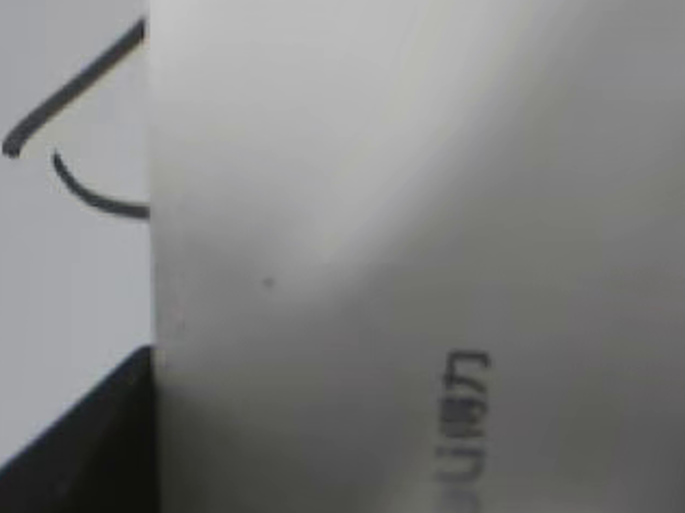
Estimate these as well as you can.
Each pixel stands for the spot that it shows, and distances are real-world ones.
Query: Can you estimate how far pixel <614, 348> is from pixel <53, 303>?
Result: 14.9cm.
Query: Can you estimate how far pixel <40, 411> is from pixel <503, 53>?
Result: 16.0cm.
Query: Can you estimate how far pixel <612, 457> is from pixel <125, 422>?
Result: 4.5cm.
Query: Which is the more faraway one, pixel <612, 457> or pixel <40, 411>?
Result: Pixel <40, 411>.
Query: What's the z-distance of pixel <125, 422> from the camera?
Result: 10.0cm.
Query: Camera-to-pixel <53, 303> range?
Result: 22.2cm.
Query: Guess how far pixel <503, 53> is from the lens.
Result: 9.4cm.
